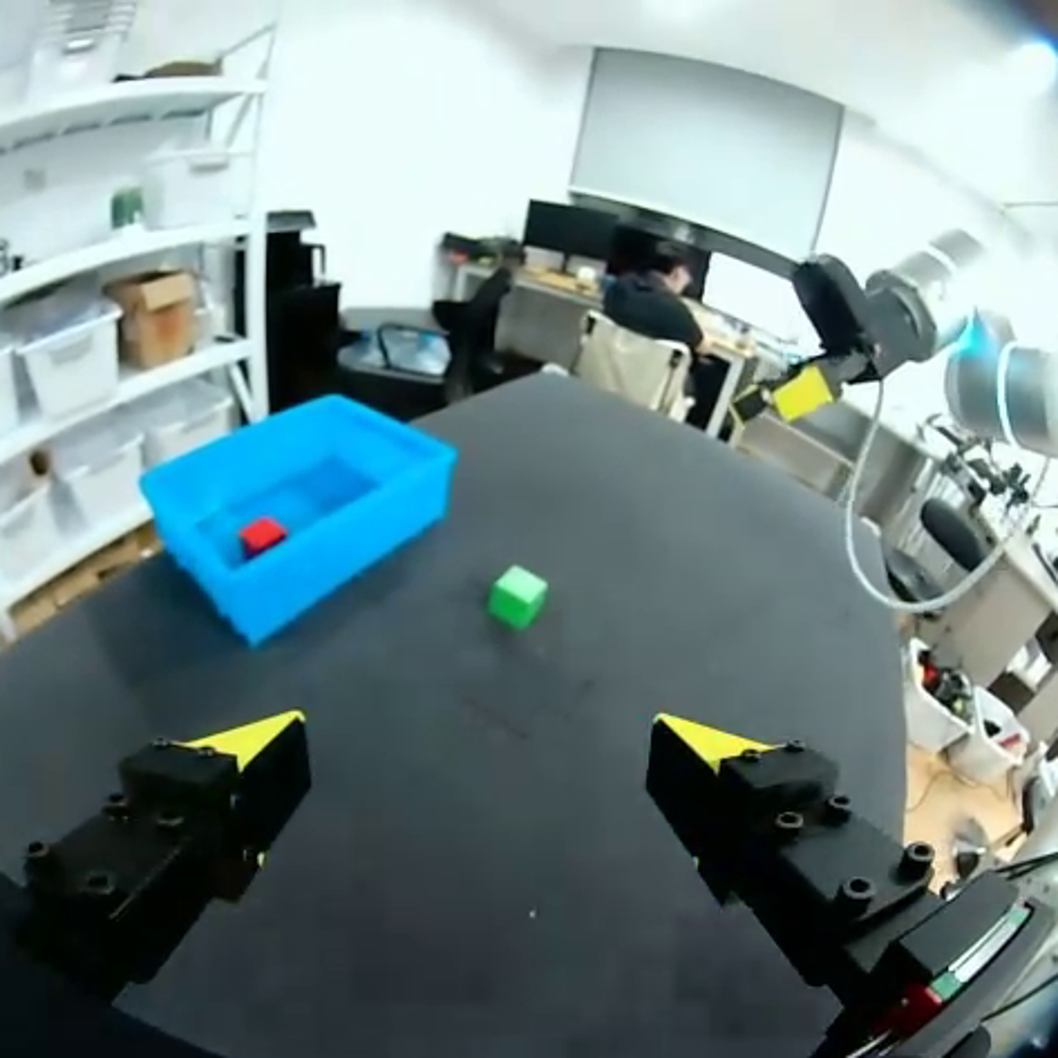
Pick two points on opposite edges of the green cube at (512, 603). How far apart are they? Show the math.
True size ≈ 4.2 cm
Opposite edges: (502, 621), (531, 573)
Apparent size = √((531 − 502)² + (621 − 573)²) = 56 px
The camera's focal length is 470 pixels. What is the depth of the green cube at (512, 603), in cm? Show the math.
Distance = focal length × true size ÷ apparent size = 470 × 4.2 ÷ 56 = 35.2 cm
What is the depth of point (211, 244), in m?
1.274
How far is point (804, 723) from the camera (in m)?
0.308
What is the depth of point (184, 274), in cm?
96.9
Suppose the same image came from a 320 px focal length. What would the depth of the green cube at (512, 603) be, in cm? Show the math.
Distance = focal length × true size ÷ apparent size = 320 × 4.2 ÷ 56 = 24.0 cm
